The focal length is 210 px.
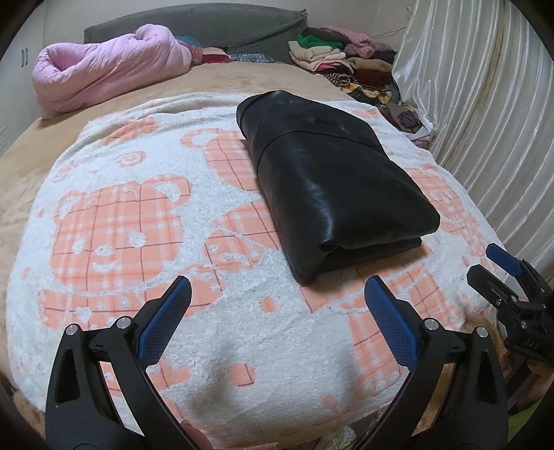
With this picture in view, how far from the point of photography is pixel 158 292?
0.561 ft

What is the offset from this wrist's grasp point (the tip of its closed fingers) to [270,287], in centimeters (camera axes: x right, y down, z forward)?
(-0.6, 2.9, 7.0)

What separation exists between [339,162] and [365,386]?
0.229 metres

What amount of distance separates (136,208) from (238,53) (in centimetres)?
190.7

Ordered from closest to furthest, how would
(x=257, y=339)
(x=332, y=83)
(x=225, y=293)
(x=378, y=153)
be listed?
(x=257, y=339) → (x=225, y=293) → (x=378, y=153) → (x=332, y=83)

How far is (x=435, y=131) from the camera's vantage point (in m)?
1.229

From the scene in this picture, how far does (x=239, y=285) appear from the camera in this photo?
0.645ft

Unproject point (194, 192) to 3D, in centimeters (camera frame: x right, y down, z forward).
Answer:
(-11.1, -3.9, 27.3)

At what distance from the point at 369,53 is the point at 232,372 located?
205.4cm

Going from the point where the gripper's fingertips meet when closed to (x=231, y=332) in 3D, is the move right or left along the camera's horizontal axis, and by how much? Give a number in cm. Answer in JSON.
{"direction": "left", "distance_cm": 3.9}

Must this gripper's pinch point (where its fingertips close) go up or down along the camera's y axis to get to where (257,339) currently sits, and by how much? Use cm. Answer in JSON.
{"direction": "down", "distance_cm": 6.7}

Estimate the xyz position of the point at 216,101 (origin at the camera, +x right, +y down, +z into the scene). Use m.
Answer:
(-0.159, -0.316, 0.486)

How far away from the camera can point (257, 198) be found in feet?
0.930

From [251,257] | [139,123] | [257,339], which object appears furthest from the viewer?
[139,123]

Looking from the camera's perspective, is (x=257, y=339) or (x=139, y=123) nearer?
(x=257, y=339)

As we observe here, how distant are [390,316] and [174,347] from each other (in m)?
0.164

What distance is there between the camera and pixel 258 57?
143.3 centimetres

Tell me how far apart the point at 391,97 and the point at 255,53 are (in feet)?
4.229

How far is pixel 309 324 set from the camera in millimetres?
181

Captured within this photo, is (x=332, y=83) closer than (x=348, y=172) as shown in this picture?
No

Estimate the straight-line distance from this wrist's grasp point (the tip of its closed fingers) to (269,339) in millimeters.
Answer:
77

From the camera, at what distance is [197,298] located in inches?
7.02

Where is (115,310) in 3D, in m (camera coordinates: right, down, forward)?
(-0.152, 0.084, 0.144)

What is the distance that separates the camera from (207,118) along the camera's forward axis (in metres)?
0.428

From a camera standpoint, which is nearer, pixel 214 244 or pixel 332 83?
pixel 214 244

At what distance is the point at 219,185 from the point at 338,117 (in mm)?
209

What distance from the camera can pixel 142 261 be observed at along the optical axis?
7.48 inches
